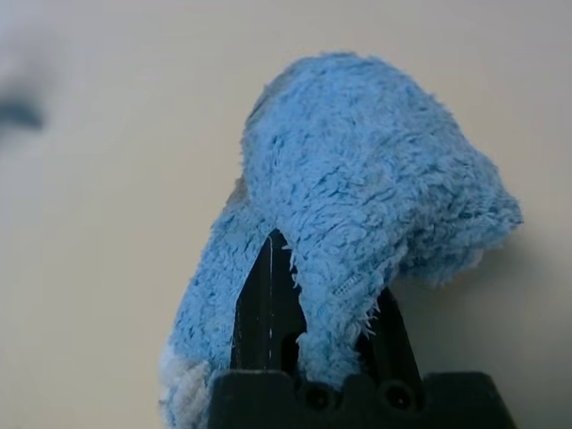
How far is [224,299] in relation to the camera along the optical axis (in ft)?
0.365

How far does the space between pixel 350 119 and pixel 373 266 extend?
4.0 centimetres

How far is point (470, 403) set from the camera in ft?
0.194

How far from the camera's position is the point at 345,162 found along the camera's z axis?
93 mm

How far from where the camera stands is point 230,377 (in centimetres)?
6.2

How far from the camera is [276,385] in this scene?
61mm

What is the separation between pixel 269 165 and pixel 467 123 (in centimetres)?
14.2

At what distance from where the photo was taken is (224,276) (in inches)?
4.53

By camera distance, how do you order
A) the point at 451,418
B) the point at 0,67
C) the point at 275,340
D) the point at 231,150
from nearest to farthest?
the point at 451,418
the point at 275,340
the point at 231,150
the point at 0,67

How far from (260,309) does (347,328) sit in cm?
2.1

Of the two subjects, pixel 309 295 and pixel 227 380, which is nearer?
pixel 227 380

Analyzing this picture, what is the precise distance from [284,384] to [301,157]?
0.058 m

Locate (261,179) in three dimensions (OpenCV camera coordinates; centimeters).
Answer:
(-0.7, -1.0, 11.0)

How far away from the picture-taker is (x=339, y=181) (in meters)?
0.091

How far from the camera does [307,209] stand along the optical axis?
0.092m

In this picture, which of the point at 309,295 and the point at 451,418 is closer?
the point at 451,418

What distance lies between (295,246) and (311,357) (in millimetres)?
26

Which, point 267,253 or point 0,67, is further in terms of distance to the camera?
point 0,67

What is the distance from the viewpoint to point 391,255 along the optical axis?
8.7cm

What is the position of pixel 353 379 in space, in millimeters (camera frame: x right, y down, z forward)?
(11, 28, 62)

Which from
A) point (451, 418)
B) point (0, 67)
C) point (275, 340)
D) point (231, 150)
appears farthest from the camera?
point (0, 67)

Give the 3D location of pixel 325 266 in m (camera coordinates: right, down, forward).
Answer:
(0.009, 0.012, 0.085)

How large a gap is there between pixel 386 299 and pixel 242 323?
0.035 meters
